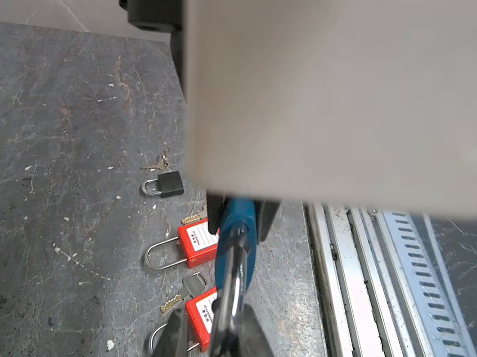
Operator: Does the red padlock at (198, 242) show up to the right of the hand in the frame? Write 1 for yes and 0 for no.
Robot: 0
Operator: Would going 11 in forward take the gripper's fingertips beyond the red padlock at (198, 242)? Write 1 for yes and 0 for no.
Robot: 1
